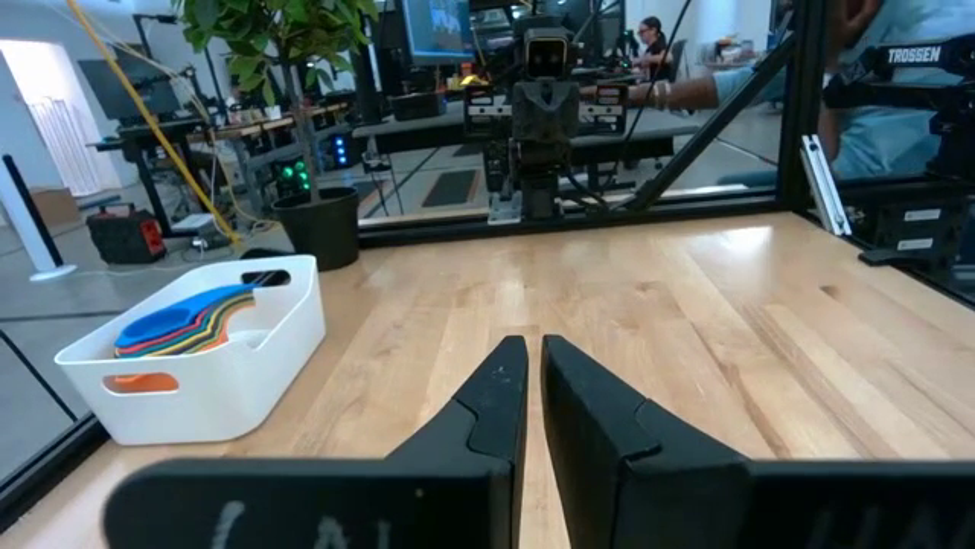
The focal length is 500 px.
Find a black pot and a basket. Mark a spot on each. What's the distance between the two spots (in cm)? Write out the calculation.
Black pot: at (320, 223), depth ≈ 67.6 cm
Basket: at (221, 386), depth ≈ 35.8 cm
Difference across the image ≈ 15.9 cm
Depth difference = 67.6 − 35.8 = 31.8 cm
Distance = √(difference across the image² + depth difference²) = √(15.9² + 31.8²) = 35.6 cm
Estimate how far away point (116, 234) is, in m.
3.97
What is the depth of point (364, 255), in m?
0.76
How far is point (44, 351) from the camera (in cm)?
269.7
